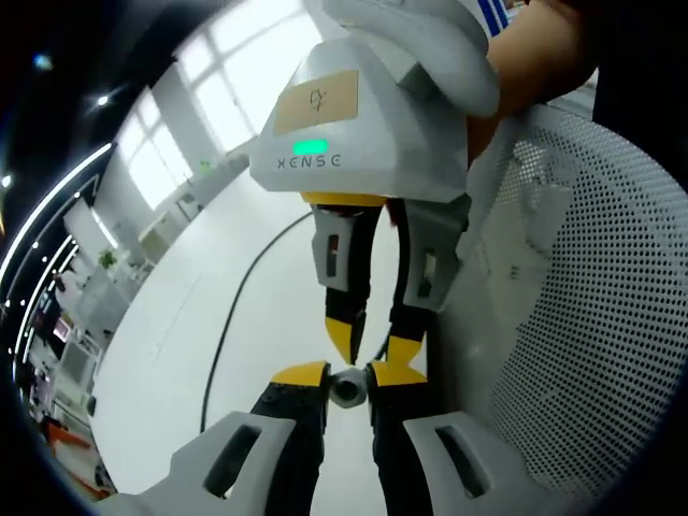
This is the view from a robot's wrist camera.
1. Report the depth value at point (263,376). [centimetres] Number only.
26.5
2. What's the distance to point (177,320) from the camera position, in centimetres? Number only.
43.1
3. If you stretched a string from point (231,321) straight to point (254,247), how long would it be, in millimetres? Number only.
219
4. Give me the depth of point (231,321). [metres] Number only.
0.365
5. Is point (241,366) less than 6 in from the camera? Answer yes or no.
no
